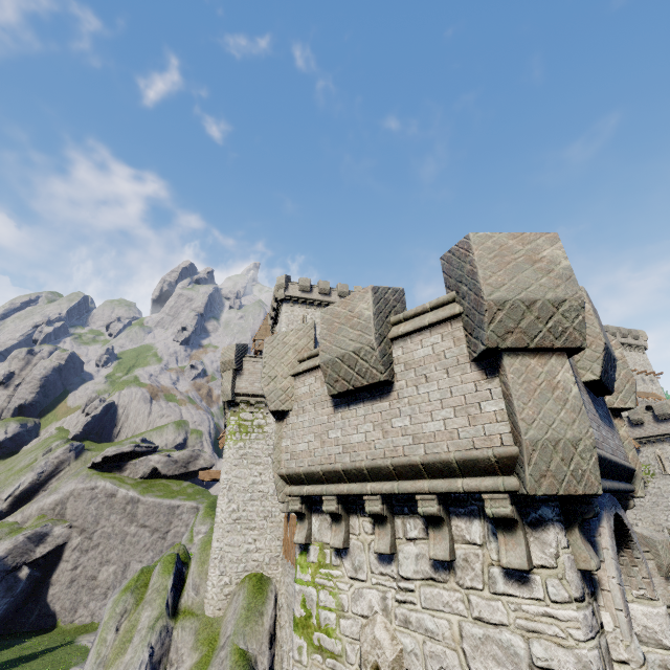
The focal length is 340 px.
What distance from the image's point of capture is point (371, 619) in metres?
5.26

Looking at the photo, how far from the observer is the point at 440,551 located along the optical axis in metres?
4.70

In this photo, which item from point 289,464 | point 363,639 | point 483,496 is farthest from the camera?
point 289,464

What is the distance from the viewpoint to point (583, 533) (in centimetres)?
425

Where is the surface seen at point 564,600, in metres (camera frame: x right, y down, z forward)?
(2.62, 3.02, 3.82)

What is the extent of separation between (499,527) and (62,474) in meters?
78.4

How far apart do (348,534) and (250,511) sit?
55.5ft

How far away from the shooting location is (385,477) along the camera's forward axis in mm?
5426

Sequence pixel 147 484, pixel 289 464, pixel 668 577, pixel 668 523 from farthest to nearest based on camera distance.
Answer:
1. pixel 147 484
2. pixel 668 523
3. pixel 668 577
4. pixel 289 464

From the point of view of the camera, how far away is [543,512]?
420cm

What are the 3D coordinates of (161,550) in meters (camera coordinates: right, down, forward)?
(-24.11, 29.94, 46.62)

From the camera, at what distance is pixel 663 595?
60.4 feet

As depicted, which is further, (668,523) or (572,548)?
(668,523)

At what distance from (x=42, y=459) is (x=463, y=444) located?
257 ft

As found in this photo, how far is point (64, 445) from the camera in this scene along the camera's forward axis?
62.6 m

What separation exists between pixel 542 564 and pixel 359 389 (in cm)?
338

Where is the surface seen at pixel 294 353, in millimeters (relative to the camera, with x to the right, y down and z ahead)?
(-967, 440, 8039)

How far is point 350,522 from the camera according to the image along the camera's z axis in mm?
6098

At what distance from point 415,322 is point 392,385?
1157 millimetres

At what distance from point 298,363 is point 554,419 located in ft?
17.1

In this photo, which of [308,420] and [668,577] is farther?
[668,577]

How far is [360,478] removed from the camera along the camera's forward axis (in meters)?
5.75

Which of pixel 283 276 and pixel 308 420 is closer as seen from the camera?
pixel 308 420
